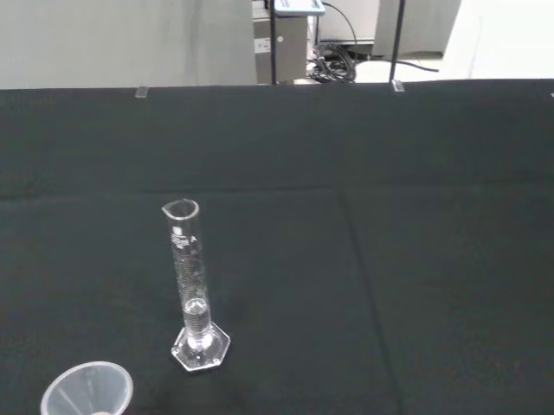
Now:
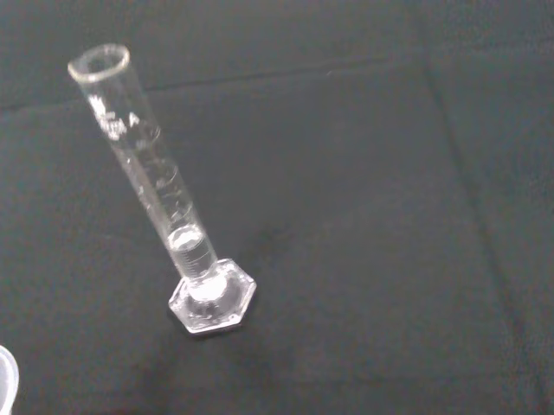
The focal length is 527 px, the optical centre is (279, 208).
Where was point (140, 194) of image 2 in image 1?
[179, 278]
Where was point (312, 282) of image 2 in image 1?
[267, 339]
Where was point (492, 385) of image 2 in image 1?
[373, 402]
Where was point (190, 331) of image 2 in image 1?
[187, 369]
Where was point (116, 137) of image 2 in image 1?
[181, 247]
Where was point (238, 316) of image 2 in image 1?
[219, 360]
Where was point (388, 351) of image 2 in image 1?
[314, 383]
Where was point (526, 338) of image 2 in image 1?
[393, 376]
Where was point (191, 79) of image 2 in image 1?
[173, 187]
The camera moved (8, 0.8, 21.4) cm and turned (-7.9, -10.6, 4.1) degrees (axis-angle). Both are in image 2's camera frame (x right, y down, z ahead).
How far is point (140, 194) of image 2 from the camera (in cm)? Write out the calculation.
Same point in image 1: (179, 278)
Lens distortion: small
With the camera's turn undone = (179, 278) rotated by (7.9, 10.6, -4.1) degrees = (281, 208)
Disparity in x = 281 − 140 = 141 px
Pixels from centre = 281 − 279 = 2 px
Depth = (focal length × move right − pixels from centre × move ahead) ÷ disparity = (527 × 8 − 2 × 21.4) ÷ 141 = (4216 − 42.8) ÷ 141 = 4173.2 ÷ 141 = 29.6 cm
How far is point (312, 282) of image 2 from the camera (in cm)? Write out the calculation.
Same point in image 1: (267, 339)
Lens distortion: small
With the camera's turn undone = (267, 339) rotated by (7.9, 10.6, -4.1) degrees = (371, 262)
Disparity in x = 371 − 312 = 59 px
Pixels from centre = 371 − 279 = 92 px
Depth = (focal length × move right − pixels from centre × move ahead) ÷ disparity = (527 × 8 − 92 × 21.4) ÷ 59 = (4216 − 1968.8) ÷ 59 = 2247.2 ÷ 59 = 38.1 cm
